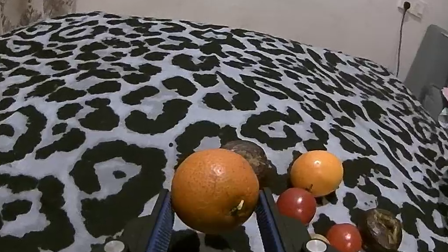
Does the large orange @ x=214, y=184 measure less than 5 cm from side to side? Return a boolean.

True

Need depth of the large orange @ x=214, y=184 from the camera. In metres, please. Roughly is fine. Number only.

0.11

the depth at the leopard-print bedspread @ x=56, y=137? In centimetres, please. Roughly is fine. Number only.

19

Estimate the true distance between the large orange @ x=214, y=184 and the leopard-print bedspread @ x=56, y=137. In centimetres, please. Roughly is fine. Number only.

16

